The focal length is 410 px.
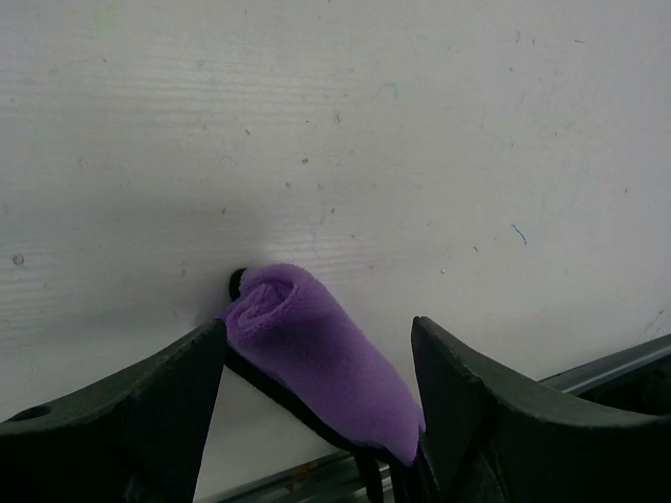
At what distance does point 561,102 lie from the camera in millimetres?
296

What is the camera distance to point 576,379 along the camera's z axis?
1.238ft

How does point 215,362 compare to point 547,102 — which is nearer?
point 215,362

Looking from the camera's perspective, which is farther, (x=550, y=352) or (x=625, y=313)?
(x=625, y=313)

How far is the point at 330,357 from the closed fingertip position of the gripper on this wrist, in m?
0.024

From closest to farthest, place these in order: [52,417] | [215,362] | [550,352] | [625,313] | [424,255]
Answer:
[52,417], [215,362], [424,255], [550,352], [625,313]

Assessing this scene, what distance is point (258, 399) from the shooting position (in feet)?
0.758

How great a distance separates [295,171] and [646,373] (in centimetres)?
43.7

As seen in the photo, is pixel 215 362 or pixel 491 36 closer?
pixel 215 362

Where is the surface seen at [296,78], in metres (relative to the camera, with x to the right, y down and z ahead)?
(-0.023, -0.089, 0.204)

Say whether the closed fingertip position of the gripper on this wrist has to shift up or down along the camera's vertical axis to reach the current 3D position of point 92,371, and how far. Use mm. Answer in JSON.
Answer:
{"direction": "down", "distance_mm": 30}

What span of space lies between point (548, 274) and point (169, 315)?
286 mm

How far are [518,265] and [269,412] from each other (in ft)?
0.686

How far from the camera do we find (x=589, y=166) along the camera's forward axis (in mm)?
326

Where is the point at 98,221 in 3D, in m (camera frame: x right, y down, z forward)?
(-0.107, -0.015, 0.177)

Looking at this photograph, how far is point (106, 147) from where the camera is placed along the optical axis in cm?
17.2

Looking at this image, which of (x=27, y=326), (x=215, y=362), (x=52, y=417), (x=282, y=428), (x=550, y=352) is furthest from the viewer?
(x=550, y=352)

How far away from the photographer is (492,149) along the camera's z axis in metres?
0.274

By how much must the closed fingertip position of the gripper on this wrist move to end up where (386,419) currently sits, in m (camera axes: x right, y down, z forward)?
(0.027, 0.045, 0.022)

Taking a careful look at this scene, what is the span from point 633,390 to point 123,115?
505mm

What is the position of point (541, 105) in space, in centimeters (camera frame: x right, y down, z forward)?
(14.1, -10.6, 28.6)

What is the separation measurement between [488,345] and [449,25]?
0.224 metres

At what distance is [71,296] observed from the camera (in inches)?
7.00

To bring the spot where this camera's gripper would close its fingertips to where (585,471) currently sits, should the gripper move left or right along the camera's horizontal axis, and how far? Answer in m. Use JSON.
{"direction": "right", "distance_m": 0.040}

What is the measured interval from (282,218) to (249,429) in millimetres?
122

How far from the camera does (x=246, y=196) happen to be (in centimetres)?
20.5

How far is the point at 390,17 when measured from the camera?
22.0 cm
